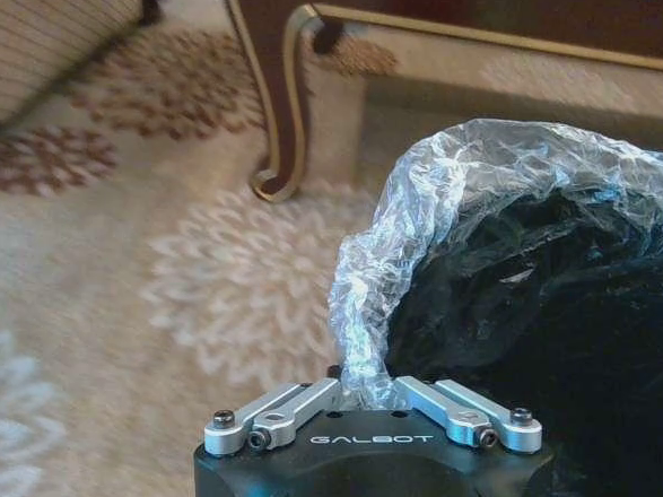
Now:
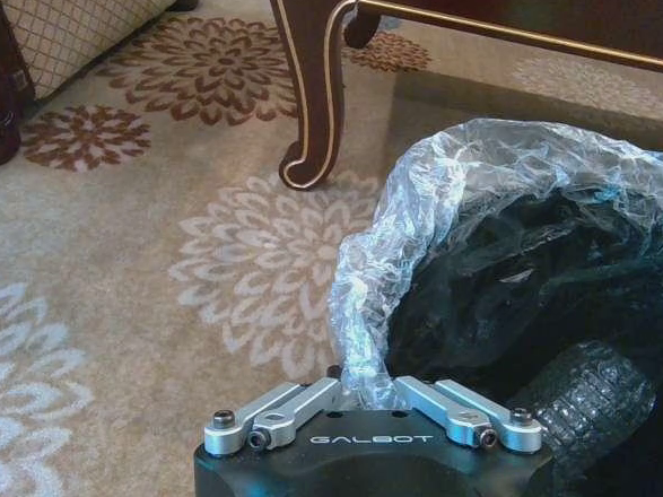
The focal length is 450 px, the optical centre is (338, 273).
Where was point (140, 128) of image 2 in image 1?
[106, 147]
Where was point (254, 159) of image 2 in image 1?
[225, 173]
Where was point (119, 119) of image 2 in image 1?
[83, 139]
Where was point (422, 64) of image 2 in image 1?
[391, 68]
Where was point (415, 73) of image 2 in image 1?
[383, 78]
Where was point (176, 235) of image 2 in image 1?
[147, 255]
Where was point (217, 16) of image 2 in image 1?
[181, 30]
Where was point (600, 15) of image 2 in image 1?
[556, 13]
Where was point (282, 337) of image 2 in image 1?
[260, 354]
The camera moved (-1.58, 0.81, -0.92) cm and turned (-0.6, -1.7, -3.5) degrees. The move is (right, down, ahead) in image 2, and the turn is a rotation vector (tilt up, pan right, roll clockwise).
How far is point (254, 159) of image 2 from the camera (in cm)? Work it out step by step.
Same point in image 1: (225, 173)
Lens distortion: small
Corrected for the turn = (225, 173) rotated by (0.6, 1.7, 3.5) degrees = (245, 162)
Disparity in x = 245 - 254 = -9 px, too small to triangulate
Depth by eye: about 85.4 cm
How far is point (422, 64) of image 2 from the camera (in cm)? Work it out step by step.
Same point in image 1: (391, 68)
Lens distortion: small
Corrected for the turn = (391, 68) rotated by (0.6, 1.7, 3.5) degrees = (418, 65)
Disparity in x = 418 - 422 = -4 px, too small to triangulate
Depth by eye: about 128.0 cm
